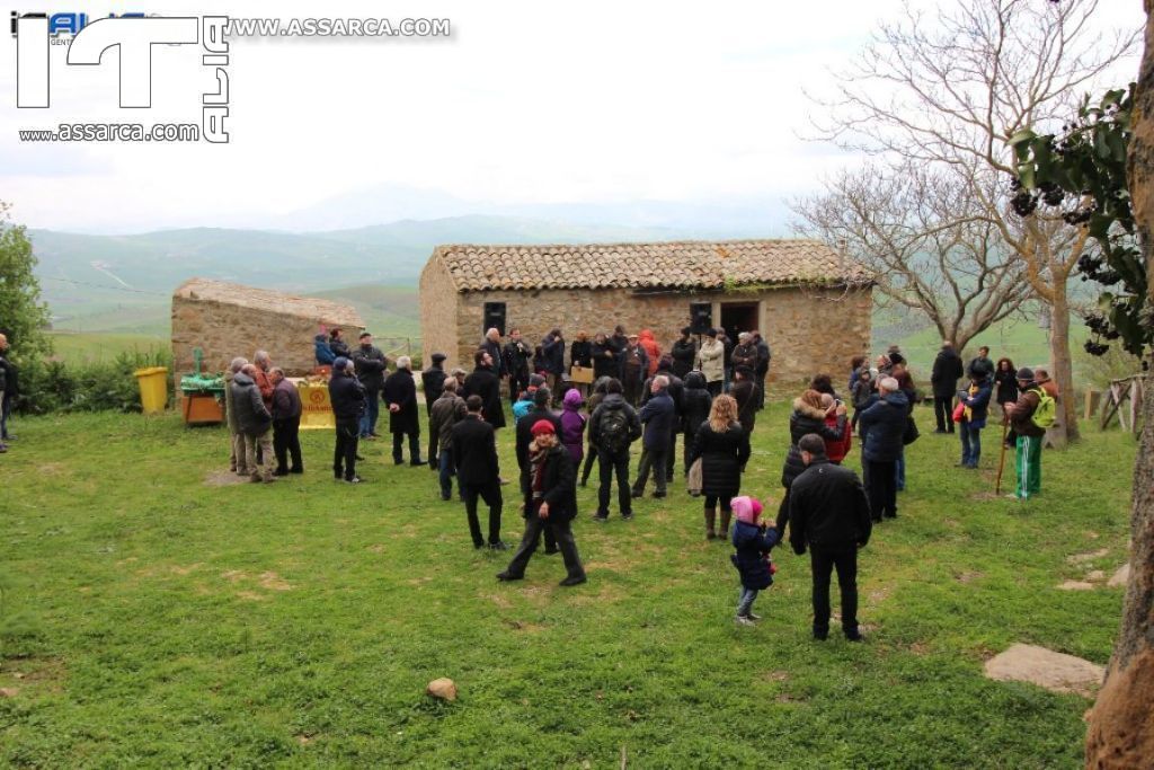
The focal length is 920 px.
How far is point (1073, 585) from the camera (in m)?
9.281
